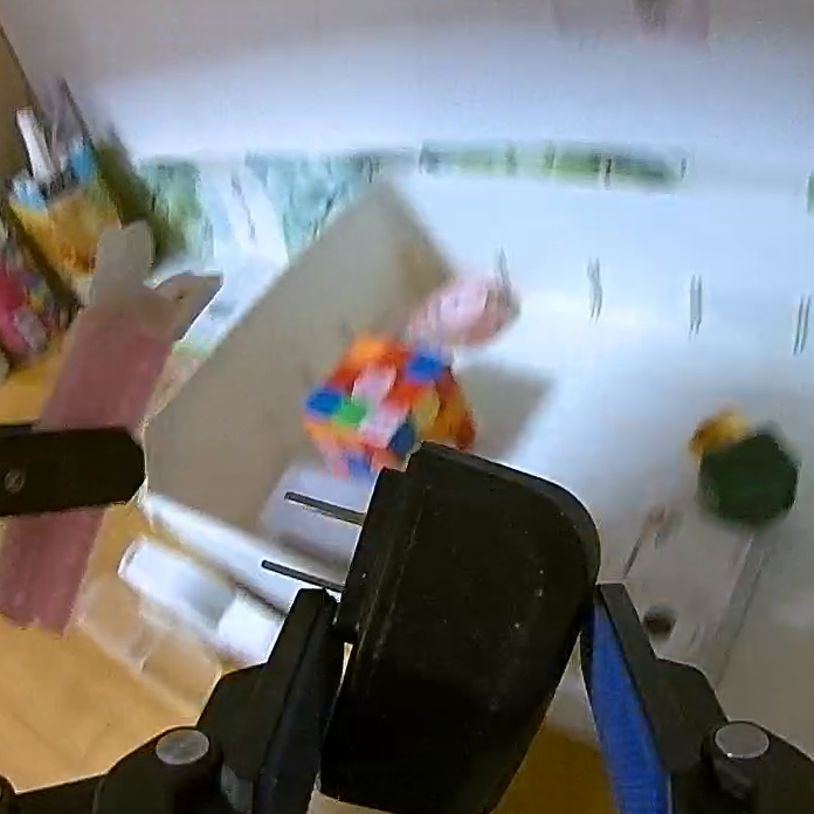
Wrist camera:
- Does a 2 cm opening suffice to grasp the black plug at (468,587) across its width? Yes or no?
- no
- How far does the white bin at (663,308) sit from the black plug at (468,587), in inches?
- 12.3 in
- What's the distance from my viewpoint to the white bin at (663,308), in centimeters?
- 38.5 cm
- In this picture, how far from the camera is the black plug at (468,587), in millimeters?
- 105 mm
